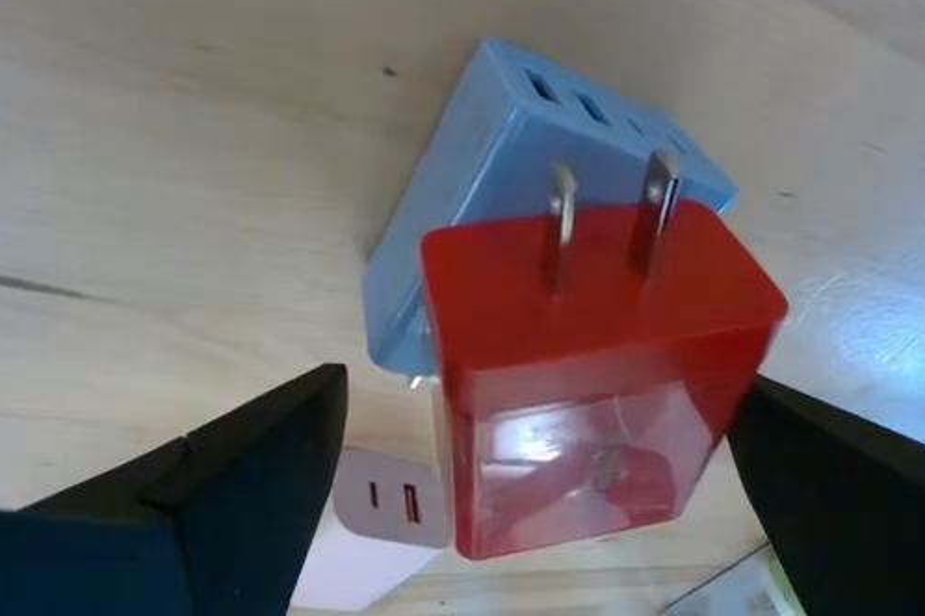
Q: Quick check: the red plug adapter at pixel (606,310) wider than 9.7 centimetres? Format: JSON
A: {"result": false}
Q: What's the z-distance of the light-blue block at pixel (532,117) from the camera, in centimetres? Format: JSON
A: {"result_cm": 8.2}
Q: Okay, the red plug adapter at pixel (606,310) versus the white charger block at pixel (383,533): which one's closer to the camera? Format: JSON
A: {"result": "red plug adapter"}
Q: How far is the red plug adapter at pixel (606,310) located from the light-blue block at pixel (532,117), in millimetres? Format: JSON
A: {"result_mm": 28}
